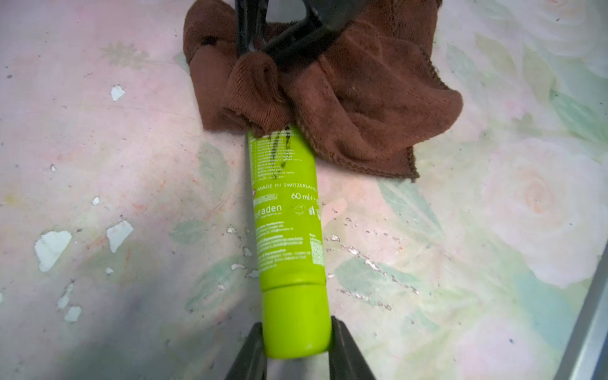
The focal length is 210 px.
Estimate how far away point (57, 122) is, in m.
0.14
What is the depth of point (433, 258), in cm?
12.4
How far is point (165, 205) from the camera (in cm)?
12.4
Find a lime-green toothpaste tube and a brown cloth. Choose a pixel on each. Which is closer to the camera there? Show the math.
Lime-green toothpaste tube: pixel (286, 213), depth ≈ 9.6 cm
Brown cloth: pixel (362, 108), depth ≈ 12.7 cm
Depths: 9.6 < 12.7
Closer to the camera: lime-green toothpaste tube
